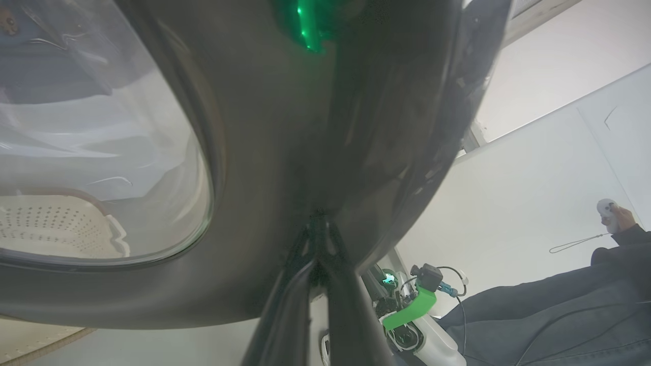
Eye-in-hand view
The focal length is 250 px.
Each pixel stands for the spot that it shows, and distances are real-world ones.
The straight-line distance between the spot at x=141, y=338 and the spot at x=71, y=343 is 10.8 cm.
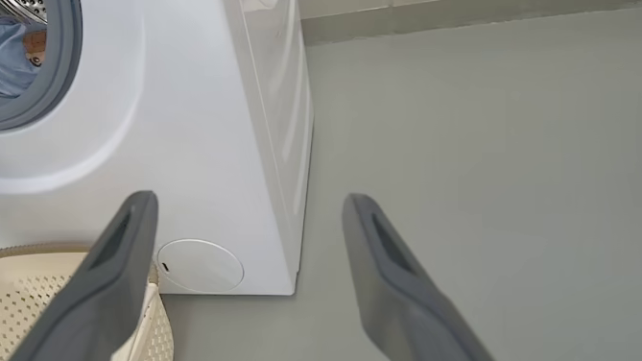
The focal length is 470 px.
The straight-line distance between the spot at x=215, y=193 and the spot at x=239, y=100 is 11.5 cm.
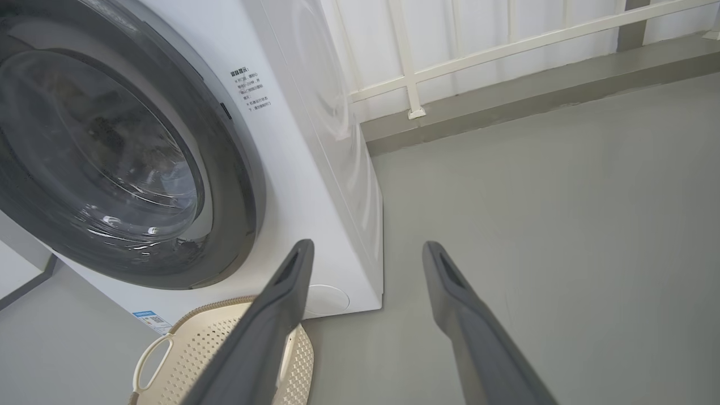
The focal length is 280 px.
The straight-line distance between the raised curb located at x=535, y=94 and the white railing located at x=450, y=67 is 31.4 cm.
